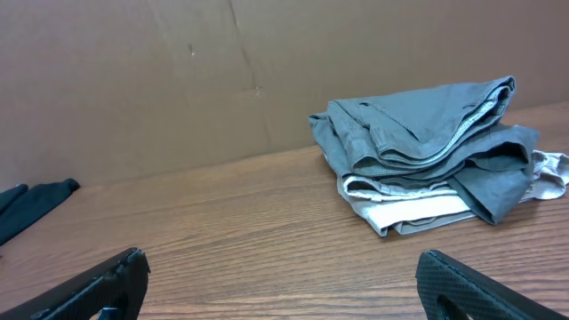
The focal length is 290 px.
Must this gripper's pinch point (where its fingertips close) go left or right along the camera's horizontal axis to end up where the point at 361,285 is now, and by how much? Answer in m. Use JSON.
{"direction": "right", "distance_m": 0.082}

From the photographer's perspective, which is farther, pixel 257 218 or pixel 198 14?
pixel 198 14

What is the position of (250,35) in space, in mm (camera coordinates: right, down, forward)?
(-60, -235, 546)

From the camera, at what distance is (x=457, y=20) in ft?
1.692

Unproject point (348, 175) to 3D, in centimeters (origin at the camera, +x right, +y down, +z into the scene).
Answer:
(8.3, 2.1, 36.5)

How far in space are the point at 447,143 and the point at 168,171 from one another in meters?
0.591

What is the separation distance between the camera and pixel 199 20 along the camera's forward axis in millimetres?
538

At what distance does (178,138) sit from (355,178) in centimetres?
44.5

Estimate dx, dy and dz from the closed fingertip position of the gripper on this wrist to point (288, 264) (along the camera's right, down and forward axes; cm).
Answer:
(0.8, 9.2, 25.1)

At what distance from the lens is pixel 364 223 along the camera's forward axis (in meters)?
0.379

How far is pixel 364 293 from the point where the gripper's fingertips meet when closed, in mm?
233

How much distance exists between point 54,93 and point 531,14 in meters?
0.948

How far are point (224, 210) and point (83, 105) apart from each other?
1.380 ft

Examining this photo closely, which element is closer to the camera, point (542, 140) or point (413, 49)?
point (542, 140)

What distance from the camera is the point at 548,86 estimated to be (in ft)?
1.824

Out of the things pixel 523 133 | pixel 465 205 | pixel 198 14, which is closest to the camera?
pixel 523 133

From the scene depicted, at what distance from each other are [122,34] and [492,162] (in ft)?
2.112

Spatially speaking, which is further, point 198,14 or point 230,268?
point 198,14

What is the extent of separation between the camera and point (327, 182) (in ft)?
1.602

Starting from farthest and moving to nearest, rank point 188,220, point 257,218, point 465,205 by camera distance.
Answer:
point 188,220 > point 257,218 > point 465,205

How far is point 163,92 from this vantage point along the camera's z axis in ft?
1.985

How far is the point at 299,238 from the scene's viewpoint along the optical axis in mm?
382

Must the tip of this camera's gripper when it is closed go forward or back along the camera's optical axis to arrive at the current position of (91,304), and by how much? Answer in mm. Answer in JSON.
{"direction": "back", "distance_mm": 27}

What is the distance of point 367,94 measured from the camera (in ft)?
1.925

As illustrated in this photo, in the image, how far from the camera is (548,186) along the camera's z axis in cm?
34.5

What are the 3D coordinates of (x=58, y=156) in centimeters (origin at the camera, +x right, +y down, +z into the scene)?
(-54.7, -0.4, 69.8)

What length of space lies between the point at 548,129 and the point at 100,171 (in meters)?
0.926
